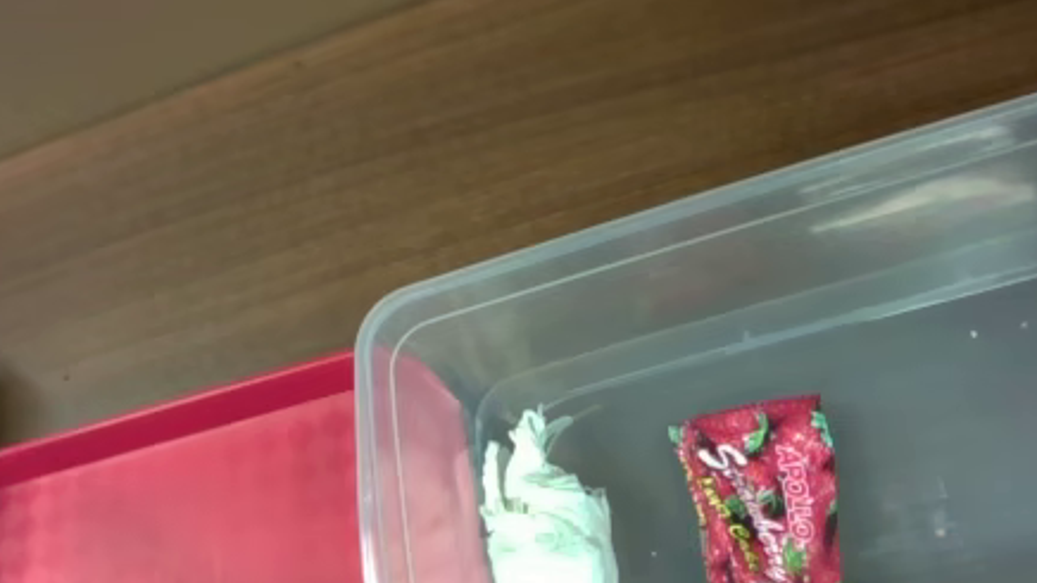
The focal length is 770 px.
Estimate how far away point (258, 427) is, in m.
0.355
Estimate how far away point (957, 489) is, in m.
0.273
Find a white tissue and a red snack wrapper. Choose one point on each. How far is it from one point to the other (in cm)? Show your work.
White tissue: pixel (543, 512), depth ~ 27.4 cm
Red snack wrapper: pixel (755, 450), depth ~ 28.2 cm
Gap in the image plane ~ 8.0 cm
Depth gap = 28.2 - 27.4 = 0.8 cm
Total distance = sqrt(gap in the image plane**2 + depth gap**2) = sqrt(8.0**2 + 0.8**2) = 8.0 cm
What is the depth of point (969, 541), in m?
0.267
